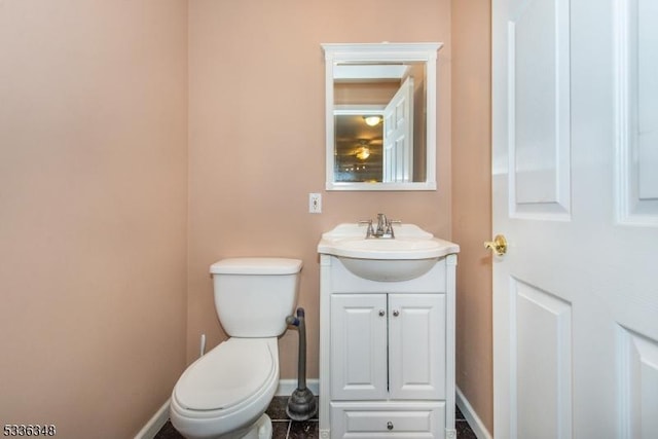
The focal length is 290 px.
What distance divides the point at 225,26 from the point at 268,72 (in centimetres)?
36

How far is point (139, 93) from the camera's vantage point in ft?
4.16

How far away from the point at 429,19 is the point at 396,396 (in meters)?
1.96

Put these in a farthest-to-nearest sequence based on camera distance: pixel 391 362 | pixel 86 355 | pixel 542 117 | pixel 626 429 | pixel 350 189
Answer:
pixel 350 189 → pixel 391 362 → pixel 86 355 → pixel 542 117 → pixel 626 429

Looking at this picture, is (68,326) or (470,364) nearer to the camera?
(68,326)

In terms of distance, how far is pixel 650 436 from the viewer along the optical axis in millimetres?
451

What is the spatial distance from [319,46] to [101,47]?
40.9 inches

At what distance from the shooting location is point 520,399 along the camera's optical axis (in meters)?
0.76

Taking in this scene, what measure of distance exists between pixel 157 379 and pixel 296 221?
3.39 feet

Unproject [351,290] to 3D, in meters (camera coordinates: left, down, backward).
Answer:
(-0.10, 0.31, -1.29)

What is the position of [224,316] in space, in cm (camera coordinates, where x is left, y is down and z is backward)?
(53, 49, -147)

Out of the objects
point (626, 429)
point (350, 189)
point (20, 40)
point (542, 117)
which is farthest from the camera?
point (350, 189)

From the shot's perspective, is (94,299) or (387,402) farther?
(387,402)

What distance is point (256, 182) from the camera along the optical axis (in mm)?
1679

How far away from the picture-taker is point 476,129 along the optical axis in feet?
4.43

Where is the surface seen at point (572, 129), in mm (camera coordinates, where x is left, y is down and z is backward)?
(-486, -181, -585)

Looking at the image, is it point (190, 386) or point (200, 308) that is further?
point (200, 308)

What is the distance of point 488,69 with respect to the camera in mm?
1221

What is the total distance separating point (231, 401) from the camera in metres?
1.01

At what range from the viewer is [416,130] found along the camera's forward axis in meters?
1.67

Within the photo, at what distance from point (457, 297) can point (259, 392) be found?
112cm

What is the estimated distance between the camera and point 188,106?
1675 millimetres

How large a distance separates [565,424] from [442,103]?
1.53m
